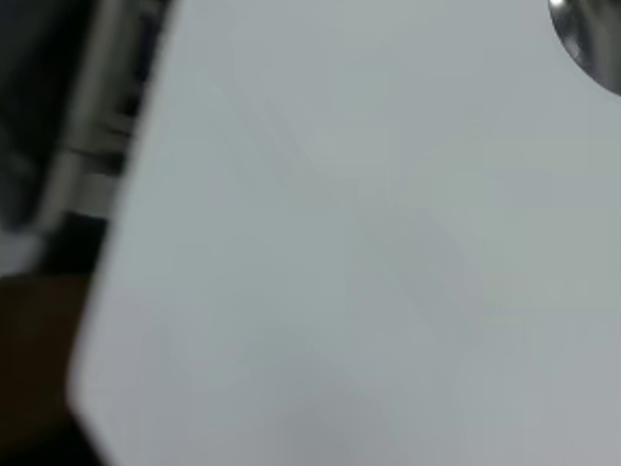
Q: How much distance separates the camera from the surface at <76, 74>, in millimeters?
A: about 1245 millimeters
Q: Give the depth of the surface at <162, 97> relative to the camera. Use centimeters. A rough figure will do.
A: about 81 centimeters
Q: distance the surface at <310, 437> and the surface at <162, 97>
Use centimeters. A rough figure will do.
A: about 32 centimeters
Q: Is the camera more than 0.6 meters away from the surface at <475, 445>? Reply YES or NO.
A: NO
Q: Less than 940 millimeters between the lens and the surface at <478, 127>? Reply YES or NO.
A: YES
